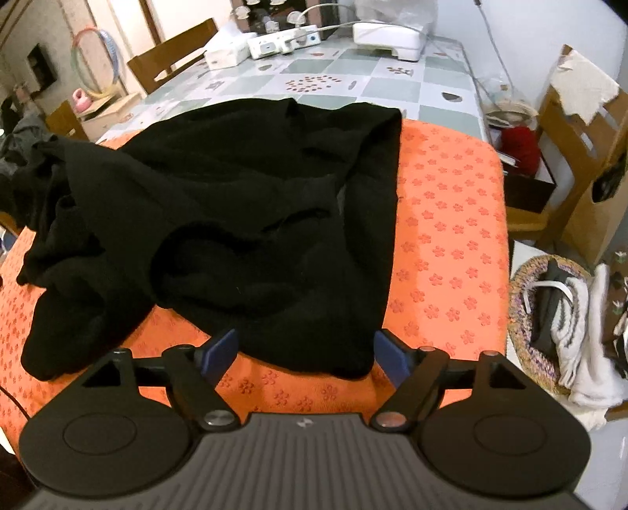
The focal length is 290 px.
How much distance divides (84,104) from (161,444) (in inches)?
140.07

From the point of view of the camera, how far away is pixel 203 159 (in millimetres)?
293

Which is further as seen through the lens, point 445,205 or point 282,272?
point 445,205

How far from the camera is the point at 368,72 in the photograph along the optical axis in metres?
0.473

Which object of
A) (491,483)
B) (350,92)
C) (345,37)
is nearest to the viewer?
(491,483)

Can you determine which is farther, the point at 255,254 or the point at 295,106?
the point at 295,106

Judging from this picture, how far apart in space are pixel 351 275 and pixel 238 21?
903 mm

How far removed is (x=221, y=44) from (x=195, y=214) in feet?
2.156

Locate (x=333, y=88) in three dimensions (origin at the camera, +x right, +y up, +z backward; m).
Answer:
(0.047, 0.308, -0.443)

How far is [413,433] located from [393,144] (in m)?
0.308

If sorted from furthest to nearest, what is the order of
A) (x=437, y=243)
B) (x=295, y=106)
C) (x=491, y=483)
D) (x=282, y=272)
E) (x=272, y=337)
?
(x=295, y=106) → (x=437, y=243) → (x=282, y=272) → (x=272, y=337) → (x=491, y=483)

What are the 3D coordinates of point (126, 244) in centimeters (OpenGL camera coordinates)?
(-14.9, 1.6, -20.9)

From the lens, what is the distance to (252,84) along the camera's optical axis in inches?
19.99

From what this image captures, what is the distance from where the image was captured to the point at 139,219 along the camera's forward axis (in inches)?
8.40

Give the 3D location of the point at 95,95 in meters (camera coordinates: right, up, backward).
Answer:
(-2.316, 1.860, -2.163)

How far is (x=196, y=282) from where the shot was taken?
0.206 m

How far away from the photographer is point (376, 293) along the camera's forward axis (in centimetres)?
17.2

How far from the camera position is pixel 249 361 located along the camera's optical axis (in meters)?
0.210

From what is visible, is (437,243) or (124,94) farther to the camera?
(124,94)

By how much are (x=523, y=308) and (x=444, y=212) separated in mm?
438

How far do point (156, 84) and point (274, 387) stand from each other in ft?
2.939

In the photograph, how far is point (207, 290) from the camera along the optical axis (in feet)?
0.652

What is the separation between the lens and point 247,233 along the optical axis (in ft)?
0.735
